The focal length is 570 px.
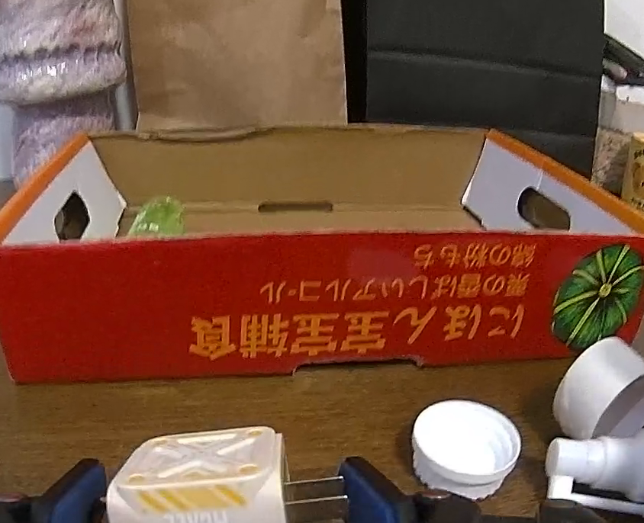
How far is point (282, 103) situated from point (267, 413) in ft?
1.190

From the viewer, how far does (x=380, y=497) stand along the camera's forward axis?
0.371 feet

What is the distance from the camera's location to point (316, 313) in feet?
0.781

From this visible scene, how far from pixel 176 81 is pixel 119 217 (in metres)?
0.181

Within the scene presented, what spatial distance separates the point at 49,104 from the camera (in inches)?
17.76

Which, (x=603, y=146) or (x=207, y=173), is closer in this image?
(x=207, y=173)

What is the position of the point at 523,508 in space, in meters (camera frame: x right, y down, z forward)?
(0.077, 0.086, 0.184)

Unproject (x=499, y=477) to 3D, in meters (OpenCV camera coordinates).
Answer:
(0.065, 0.073, 0.184)

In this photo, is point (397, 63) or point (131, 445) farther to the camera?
point (397, 63)

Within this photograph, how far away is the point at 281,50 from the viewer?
1.664ft

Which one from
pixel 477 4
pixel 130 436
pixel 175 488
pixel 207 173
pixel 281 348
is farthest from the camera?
pixel 477 4

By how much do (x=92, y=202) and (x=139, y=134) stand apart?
77mm

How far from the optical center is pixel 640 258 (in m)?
0.257

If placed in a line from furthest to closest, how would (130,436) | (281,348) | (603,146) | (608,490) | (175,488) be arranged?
(603,146)
(281,348)
(130,436)
(608,490)
(175,488)

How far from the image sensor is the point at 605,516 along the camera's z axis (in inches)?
7.04

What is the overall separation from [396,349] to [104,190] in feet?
0.831

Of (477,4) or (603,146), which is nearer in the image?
(477,4)

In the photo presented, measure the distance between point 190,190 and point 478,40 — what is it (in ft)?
0.984

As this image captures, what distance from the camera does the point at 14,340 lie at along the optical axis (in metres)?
0.219

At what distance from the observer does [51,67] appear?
427mm

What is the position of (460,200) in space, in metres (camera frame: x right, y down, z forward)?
(0.119, -0.053, 0.477)

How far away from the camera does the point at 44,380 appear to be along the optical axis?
23.2 cm
